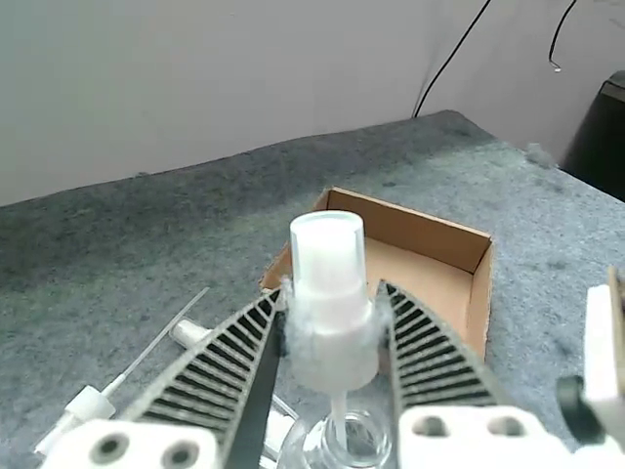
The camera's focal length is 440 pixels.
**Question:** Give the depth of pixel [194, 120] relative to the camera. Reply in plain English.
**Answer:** Along the camera's viewing axis, pixel [194, 120] is 482 mm out.

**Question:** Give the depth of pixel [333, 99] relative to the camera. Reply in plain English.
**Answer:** Along the camera's viewing axis, pixel [333, 99] is 576 mm out.

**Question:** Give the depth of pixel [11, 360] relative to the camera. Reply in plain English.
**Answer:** Along the camera's viewing axis, pixel [11, 360] is 291 mm out.

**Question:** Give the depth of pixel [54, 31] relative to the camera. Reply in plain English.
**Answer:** Along the camera's viewing axis, pixel [54, 31] is 362 mm out.

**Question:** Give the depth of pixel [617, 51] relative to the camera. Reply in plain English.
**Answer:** Along the camera's viewing axis, pixel [617, 51] is 954 mm out.

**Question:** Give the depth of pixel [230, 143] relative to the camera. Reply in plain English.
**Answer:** Along the camera's viewing axis, pixel [230, 143] is 526 mm out.

